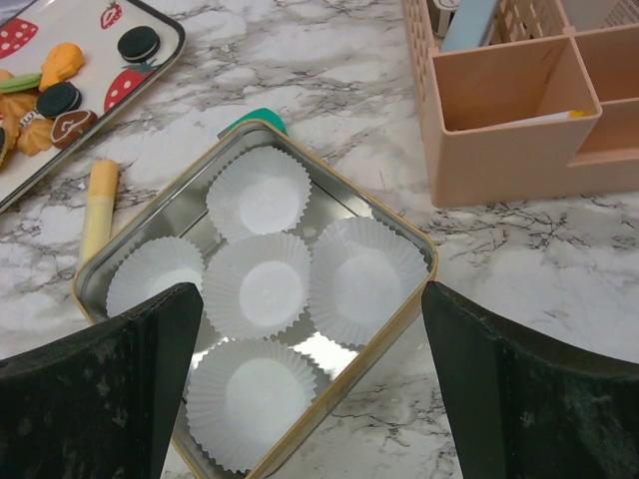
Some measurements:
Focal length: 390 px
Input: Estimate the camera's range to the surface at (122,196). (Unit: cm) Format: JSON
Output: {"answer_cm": 36.0}
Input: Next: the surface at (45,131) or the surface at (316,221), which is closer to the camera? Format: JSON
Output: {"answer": "surface at (316,221)"}
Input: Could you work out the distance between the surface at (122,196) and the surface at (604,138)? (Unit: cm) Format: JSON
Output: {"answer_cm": 38.9}
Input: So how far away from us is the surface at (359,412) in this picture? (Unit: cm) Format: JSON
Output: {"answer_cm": 25.0}
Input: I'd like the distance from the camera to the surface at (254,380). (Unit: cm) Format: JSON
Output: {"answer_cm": 26.2}
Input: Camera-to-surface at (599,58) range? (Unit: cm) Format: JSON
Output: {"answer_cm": 24.3}
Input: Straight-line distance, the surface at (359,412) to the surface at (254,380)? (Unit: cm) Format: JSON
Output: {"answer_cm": 7.3}
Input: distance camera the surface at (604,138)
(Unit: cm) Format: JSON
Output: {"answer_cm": 25.9}
